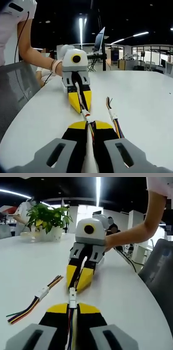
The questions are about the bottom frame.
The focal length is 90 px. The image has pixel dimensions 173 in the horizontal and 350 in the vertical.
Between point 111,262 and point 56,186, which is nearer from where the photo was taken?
point 111,262

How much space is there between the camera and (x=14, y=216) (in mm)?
881

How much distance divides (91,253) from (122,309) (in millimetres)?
143

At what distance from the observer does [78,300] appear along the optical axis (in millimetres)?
153

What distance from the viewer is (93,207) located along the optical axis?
4936 mm

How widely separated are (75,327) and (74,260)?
0.131 metres

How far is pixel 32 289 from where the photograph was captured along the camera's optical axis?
5.91 inches

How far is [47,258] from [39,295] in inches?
8.50

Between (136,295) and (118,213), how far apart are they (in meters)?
6.178

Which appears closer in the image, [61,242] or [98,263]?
[98,263]

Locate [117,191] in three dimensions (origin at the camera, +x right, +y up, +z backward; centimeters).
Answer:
(152.2, 316.6, -284.1)

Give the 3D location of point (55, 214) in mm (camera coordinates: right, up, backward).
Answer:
(-222, 366, -564)

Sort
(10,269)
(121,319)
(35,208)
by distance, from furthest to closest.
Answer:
(35,208)
(10,269)
(121,319)

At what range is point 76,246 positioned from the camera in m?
0.222

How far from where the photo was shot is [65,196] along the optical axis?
4.149 meters

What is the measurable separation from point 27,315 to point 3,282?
0.378 ft

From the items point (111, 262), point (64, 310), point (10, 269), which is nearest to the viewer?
point (64, 310)

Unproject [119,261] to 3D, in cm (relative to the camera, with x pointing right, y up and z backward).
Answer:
(16.6, 1.1, -42.4)

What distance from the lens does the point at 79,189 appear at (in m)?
3.296

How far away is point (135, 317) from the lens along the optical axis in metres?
0.123

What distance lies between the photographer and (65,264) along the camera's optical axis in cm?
28.8

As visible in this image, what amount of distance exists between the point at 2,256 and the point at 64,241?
0.505 meters
